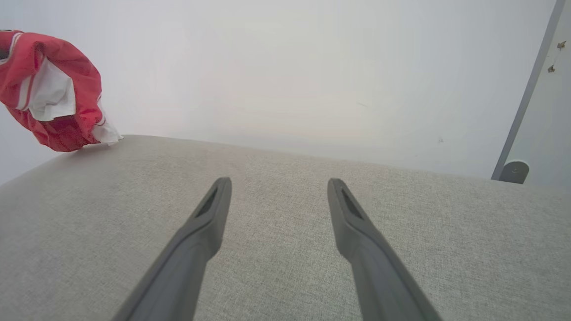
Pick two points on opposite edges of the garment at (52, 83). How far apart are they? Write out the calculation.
Physical span ≈ 14.5 cm
Edges: (14, 116), (84, 56)
Apparent span = √((84 − 14)² + (116 − 56)²) = 92 px
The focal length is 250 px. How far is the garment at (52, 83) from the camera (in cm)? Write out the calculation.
Distance from the camera = focal length × physical span / apparent span = 250 × 14.5 / 92 = 39.4 cm
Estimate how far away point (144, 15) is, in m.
0.59
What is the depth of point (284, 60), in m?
0.51
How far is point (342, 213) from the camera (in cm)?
8.6
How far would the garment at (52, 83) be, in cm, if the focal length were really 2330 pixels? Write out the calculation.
Distance from the camera = focal length × physical span / apparent span = 2330 × 14.5 / 92 = 367.2 cm
